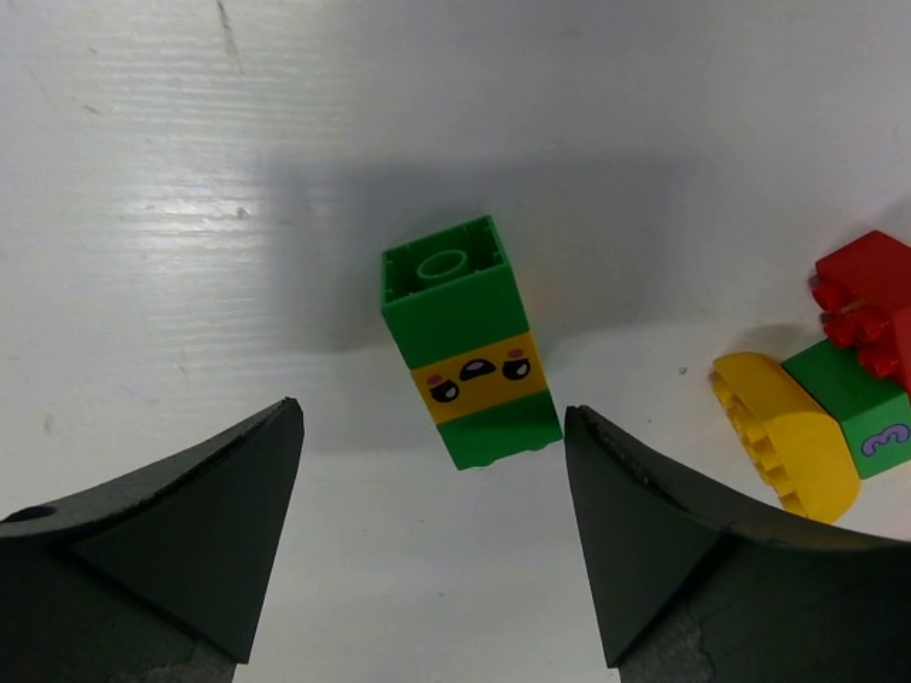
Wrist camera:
Between the green brick located at [871, 409] and the image centre, which has the smaller pixel x-coordinate, the centre or the object? The centre.
Would a person facing the camera need to reach to their right to get the yellow arched lego located at [792, 440]? No.
